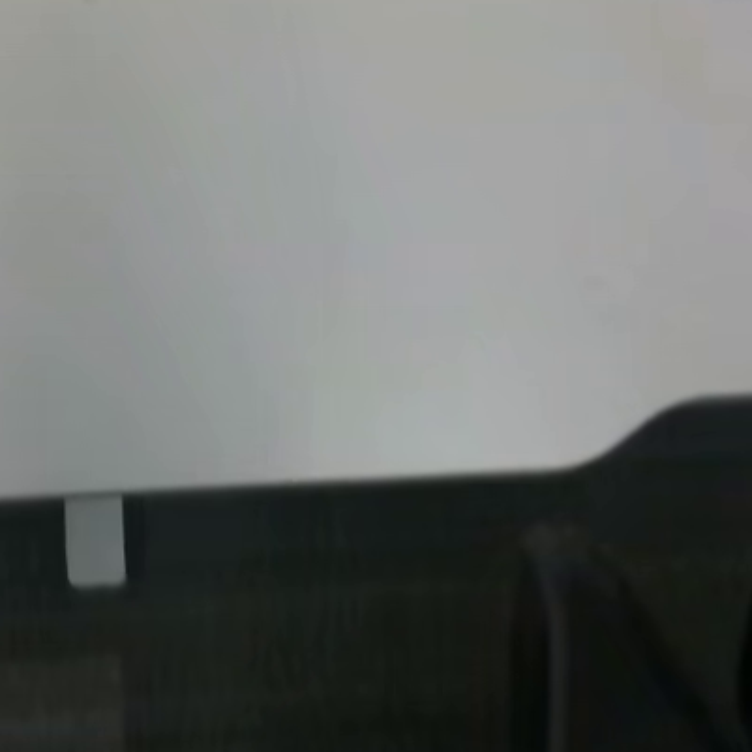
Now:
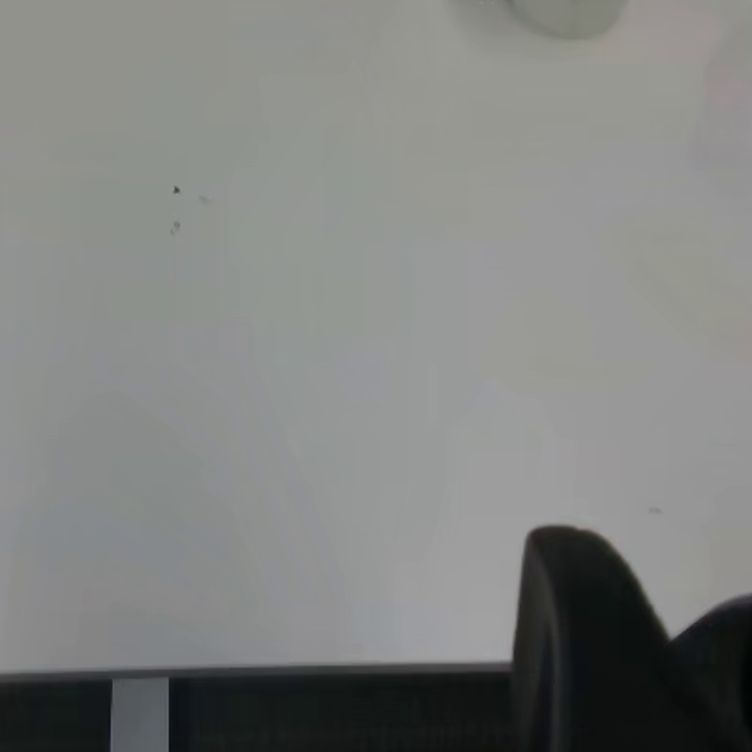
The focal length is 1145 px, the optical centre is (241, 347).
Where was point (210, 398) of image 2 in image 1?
[138, 197]
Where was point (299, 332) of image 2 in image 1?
[234, 120]
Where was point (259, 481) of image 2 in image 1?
[193, 289]
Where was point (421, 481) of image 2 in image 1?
[365, 285]
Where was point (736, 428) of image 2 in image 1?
[699, 219]
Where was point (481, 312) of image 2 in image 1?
[434, 92]
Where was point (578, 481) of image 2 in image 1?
[531, 280]
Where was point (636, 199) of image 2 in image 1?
out of view
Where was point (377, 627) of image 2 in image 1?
[318, 440]
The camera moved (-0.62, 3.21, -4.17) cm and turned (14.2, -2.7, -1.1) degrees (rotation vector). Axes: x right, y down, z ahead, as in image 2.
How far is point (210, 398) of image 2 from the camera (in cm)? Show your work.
Same point in image 1: (138, 197)
Lens distortion: small
With the camera's turn undone = (138, 197) rotated by (-14.2, 2.7, 1.1) degrees = (193, 481)
Disparity in y = 481 - 398 = 83 px
Pixels from centre = 481 - 347 = 134 px
Depth = (focal length * move down - pixels from centre * move ahead) / disparity = (1145 * 3.21 - 134 * (-4.17)) / 83 = (3675.45 - (-558.78)) / 83 = 4234.23 / 83 = 51.0 cm
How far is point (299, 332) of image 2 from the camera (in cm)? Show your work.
Same point in image 1: (234, 120)
Lens distortion: small
With the camera's turn undone = (234, 120) rotated by (-14.2, 2.7, 1.1) degrees = (289, 407)
Disparity in y = 407 - 332 = 75 px
Pixels from centre = 407 - 347 = 60 px
Depth = (focal length * move down - pixels from centre * move ahead) / disparity = (1145 * 3.21 - 60 * (-4.17)) / 75 = (3675.45 - (-250.2)) / 75 = 3925.65 / 75 = 52.3 cm
